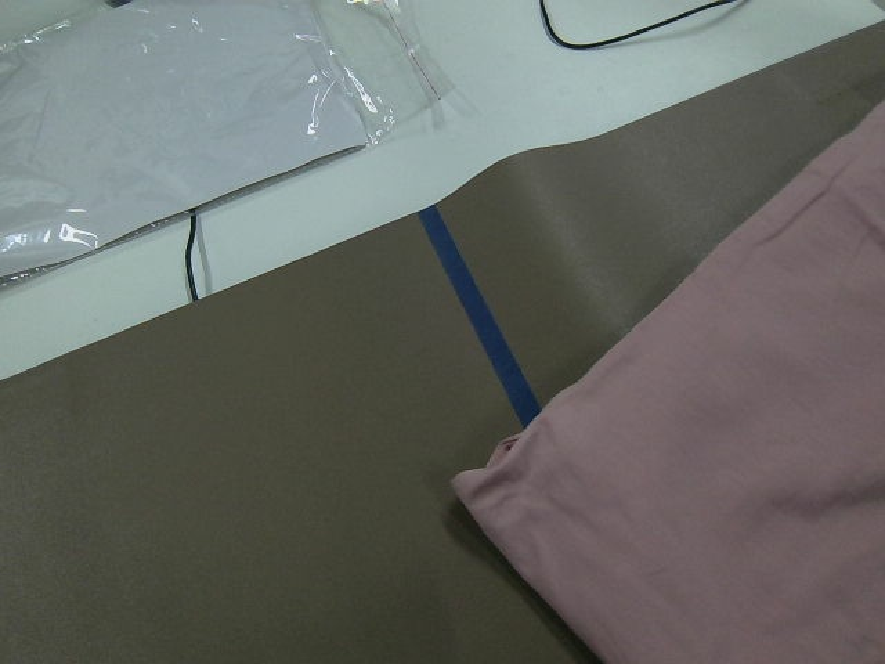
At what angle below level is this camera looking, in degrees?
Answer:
60°
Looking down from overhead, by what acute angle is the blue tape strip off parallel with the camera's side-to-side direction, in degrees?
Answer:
68°
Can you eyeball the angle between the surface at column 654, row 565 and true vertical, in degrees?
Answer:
90°
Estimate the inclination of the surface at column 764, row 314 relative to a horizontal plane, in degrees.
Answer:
1°
